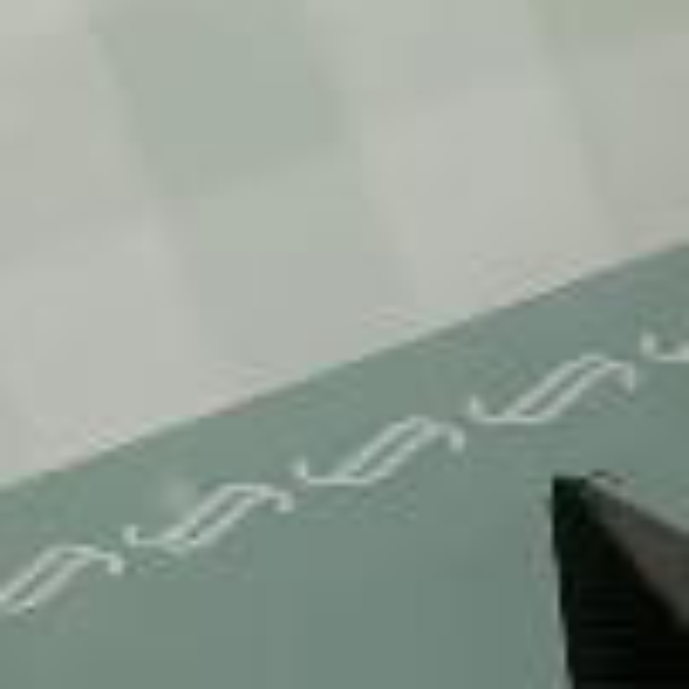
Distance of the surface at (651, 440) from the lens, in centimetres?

Maybe 31.0 centimetres.

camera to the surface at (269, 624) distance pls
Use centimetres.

Roughly 30.8 centimetres.

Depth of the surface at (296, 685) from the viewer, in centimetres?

Maybe 31.0 centimetres.

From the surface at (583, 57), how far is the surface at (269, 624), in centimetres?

Looks like 12.0 centimetres.

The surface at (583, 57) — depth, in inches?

I'd say 11.9 inches.

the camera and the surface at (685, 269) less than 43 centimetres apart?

Yes

